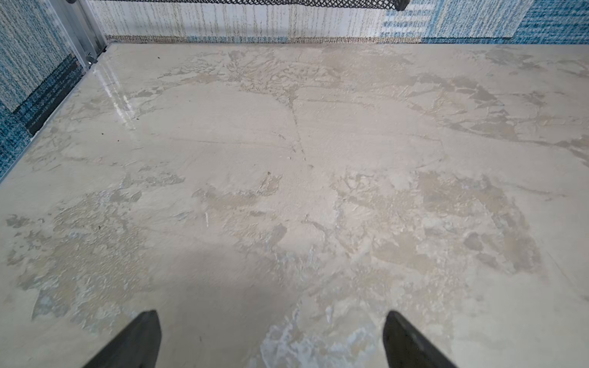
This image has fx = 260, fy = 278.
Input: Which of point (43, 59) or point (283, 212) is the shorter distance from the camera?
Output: Point (283, 212).
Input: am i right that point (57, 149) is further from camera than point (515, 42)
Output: No.
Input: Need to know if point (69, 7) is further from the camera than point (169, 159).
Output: Yes.
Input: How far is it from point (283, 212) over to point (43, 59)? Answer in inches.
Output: 14.9 inches.
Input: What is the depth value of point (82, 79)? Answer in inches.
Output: 11.3 inches.
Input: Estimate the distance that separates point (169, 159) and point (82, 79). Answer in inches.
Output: 7.3 inches.
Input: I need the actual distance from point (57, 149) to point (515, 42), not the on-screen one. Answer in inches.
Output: 24.1 inches.
